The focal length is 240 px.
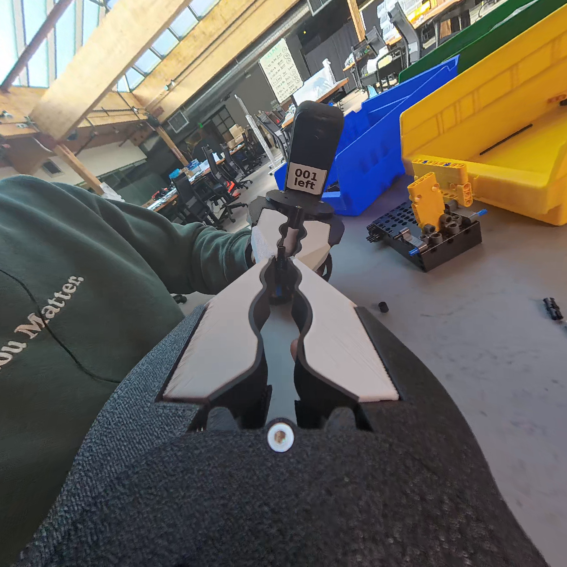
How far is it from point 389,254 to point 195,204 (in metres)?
3.69

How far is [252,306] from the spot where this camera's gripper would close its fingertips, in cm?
6.3

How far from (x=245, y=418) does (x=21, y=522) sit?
0.518ft

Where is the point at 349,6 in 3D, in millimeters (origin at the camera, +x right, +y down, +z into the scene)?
(1331, -5566, 4778)

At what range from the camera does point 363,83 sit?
219.1 centimetres

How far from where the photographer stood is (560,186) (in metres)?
0.17

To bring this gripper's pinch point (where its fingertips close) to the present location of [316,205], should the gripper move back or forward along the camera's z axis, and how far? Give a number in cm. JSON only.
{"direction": "forward", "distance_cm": 9.3}

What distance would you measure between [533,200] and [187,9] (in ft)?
24.72

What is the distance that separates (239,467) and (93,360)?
24.5 centimetres

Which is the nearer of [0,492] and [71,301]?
[0,492]

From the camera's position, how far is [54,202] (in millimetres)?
286

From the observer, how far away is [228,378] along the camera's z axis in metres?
0.07

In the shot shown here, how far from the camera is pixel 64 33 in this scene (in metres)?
4.01

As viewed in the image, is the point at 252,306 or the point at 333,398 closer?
the point at 333,398

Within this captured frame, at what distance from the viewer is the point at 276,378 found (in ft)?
0.79

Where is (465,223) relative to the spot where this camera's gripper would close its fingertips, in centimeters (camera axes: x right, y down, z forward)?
(16.8, -4.1, 6.7)

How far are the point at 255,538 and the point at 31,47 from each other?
20.781 ft

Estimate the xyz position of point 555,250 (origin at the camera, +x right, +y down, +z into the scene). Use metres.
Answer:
(0.212, -0.026, 0.185)

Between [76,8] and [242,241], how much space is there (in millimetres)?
6534

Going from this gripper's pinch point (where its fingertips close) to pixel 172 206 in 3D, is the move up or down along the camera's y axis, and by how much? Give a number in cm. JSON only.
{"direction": "up", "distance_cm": 112.8}

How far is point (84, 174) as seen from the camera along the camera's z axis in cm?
494.1

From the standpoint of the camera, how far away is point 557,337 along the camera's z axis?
0.484ft

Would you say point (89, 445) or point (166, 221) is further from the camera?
point (166, 221)

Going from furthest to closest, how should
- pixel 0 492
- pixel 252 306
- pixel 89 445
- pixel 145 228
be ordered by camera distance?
pixel 145 228
pixel 0 492
pixel 252 306
pixel 89 445

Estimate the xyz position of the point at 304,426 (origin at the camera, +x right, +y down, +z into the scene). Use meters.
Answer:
(0.017, 0.115, 0.191)

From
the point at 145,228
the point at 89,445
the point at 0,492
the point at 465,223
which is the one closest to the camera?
the point at 89,445

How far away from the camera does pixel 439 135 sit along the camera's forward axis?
32.0 centimetres
